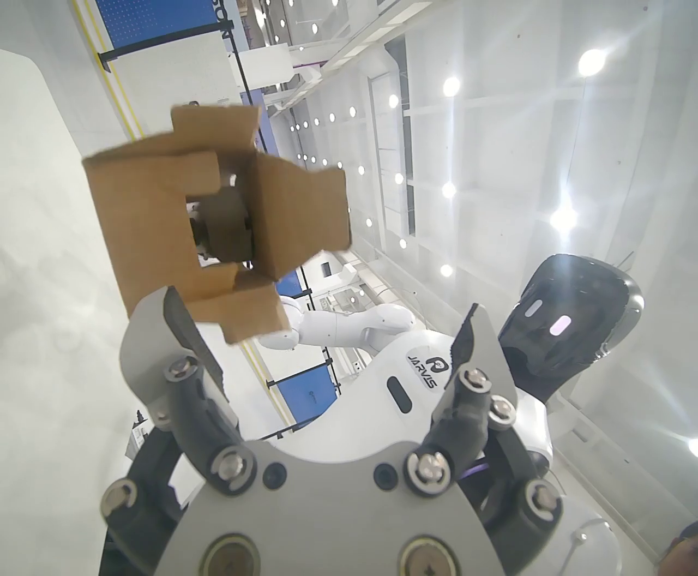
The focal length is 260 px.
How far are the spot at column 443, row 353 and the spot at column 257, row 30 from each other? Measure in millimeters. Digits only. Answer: 7428
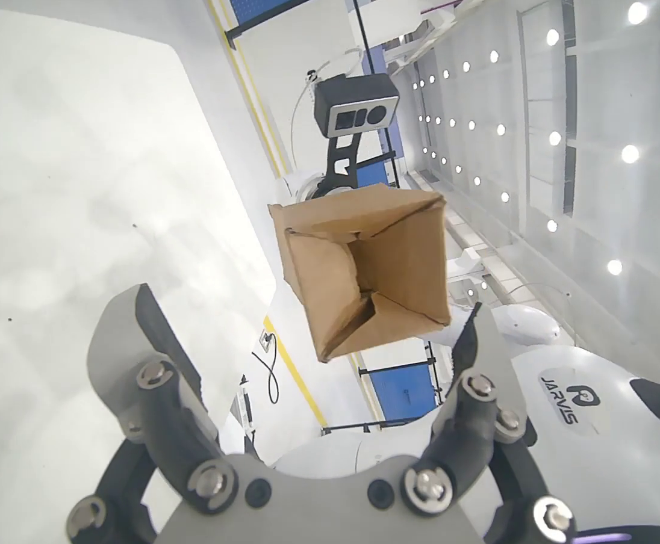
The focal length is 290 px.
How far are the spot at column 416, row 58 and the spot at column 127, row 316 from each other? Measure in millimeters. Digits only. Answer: 8636
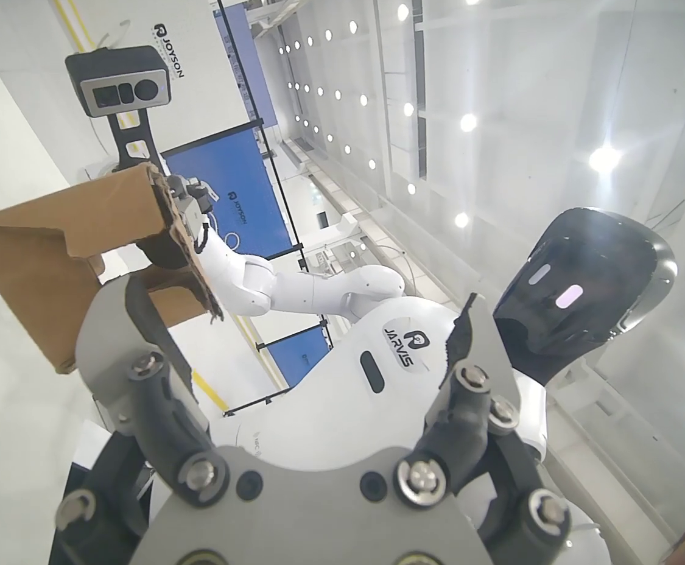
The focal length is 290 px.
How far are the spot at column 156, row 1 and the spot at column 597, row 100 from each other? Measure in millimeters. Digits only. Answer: 4230
